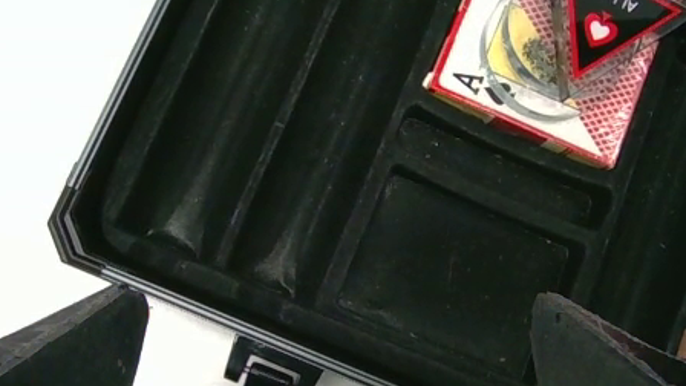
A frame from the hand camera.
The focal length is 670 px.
With 4.4 in more along my pointing direction, would I still be short of the triangle @ 620,9? Yes
How far ahead of your fingertips is the case @ 291,196, counting only the way the gripper faces, in inches? Round it. Number only. 5
quick check: the case @ 291,196 left or right of the tool tip left
Which way should I jog the tool to line it up with the triangle @ 620,9, left or right? right
